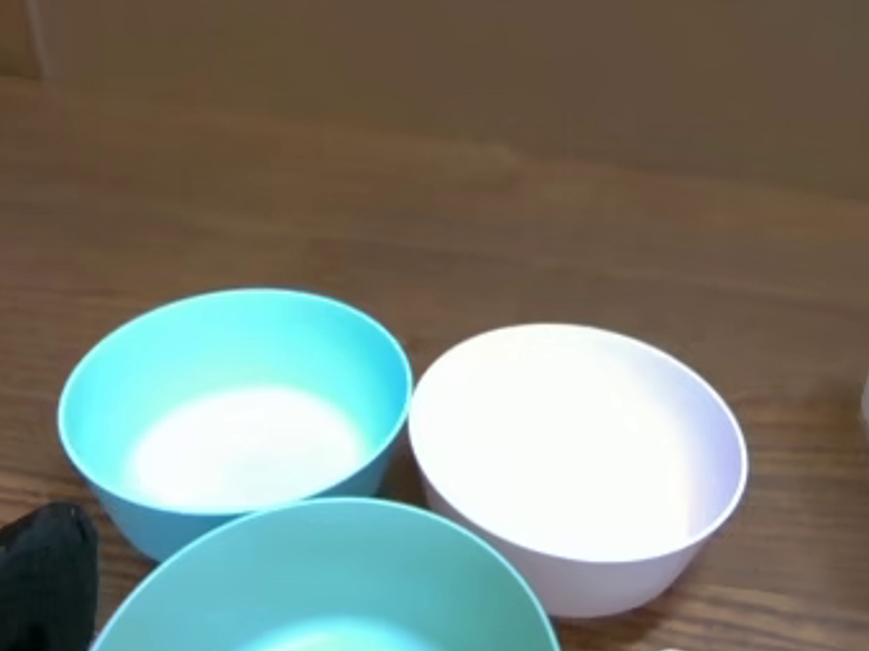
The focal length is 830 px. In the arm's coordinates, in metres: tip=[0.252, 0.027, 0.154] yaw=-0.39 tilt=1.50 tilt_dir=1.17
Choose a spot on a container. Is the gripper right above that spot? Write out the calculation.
Container: at (578, 450)
Going straight down, the gripper lands: below the picture
Gap right in the picture ~ 0.047 m
Gap up in the picture ~ 0.190 m
Picture right, in the arm's axes = (cos(yaw), sin(yaw)) = (cos(-0.39), sin(-0.39)) = (0.925, -0.380)
Picture up, in the arm's axes = (-sin(yaw), cos(yaw)) = (0.380, 0.925)
Move = gap right * picture right + gap up * picture up = 0.047 * (0.925, -0.380) + 0.190 * (0.380, 0.925) = (0.116, 0.158) m
New position = tip + move = (0.252, 0.027) + (0.116, 0.158) = (0.368, 0.185) m
Length of the move = sqrt(0.116**2 + 0.158**2) = 0.196 m
Lined up (within 0.02 m)? 0.196 >= 0.02, so no
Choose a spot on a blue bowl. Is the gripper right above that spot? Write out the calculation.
Blue bowl: at (233, 402)
Going straight down, the gripper lands: below the picture
Gap right in the picture ~ -0.097 m
Gap up in the picture ~ 0.204 m
Picture right, in the arm's axes = (cos(yaw), sin(yaw)) = (cos(-0.39), sin(-0.39)) = (0.925, -0.380)
Picture up, in the arm's axes = (-sin(yaw), cos(yaw)) = (0.380, 0.925)
Move = gap right * picture right + gap up * picture up = -0.097 * (0.925, -0.380) + 0.204 * (0.380, 0.925) = (-0.012, 0.226) m
New position = tip + move = (0.252, 0.027) + (-0.012, 0.226) = (0.240, 0.253) m
Length of the move = sqrt((-0.012)**2 + 0.226**2) = 0.226 m
Lined up (within 0.02 m)? 0.226 >= 0.02, so no
